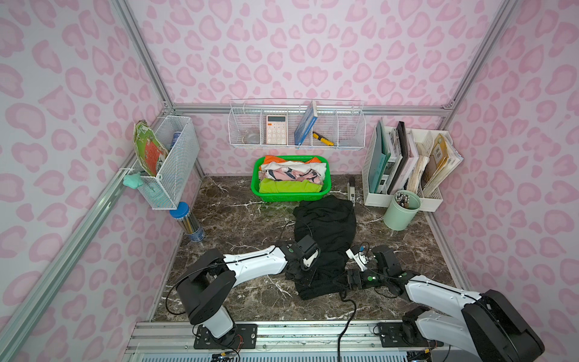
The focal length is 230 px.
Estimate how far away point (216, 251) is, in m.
0.49
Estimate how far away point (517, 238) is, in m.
0.72
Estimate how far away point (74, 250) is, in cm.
53.2
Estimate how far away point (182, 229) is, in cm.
90.2
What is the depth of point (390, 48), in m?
0.82
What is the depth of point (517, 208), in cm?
71.8
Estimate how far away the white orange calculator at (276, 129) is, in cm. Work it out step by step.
Actual span ~ 12.8 cm
Edge pixels: (276, 114), (276, 144)
Span in the image = 144 - 114 = 30 px
Distance from the camera = focal length * actual span / span in the image = 230 * 12.8 / 30 = 98.1 cm
